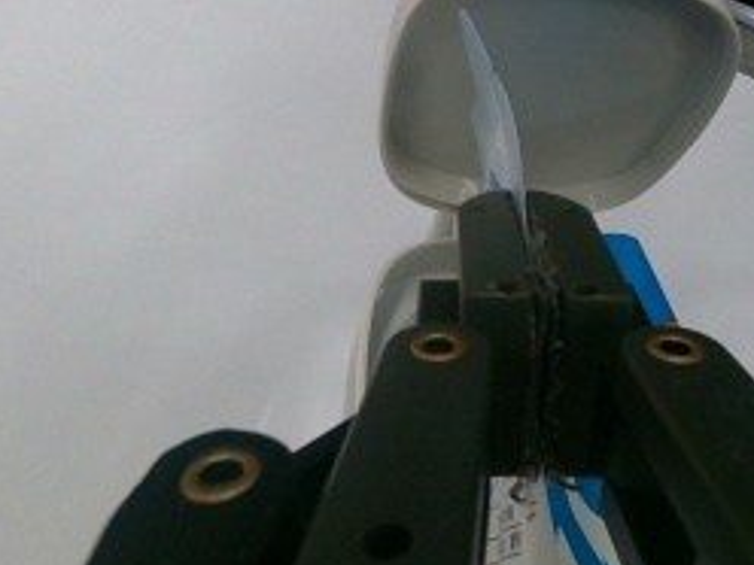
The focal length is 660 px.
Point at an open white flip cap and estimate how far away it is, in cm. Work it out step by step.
Location: (560, 68)
Opposite edges: (391, 65), (737, 71)
Span in the image = √((737 - 391)² + (71 - 65)²) = 346 px
Real span ≈ 7.3 cm
Distance from the camera = focal length · real span / span in the image = 660 · 7.3 / 346 = 13.9 cm
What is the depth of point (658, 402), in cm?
7.0
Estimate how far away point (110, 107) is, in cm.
29.0
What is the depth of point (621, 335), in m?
0.087
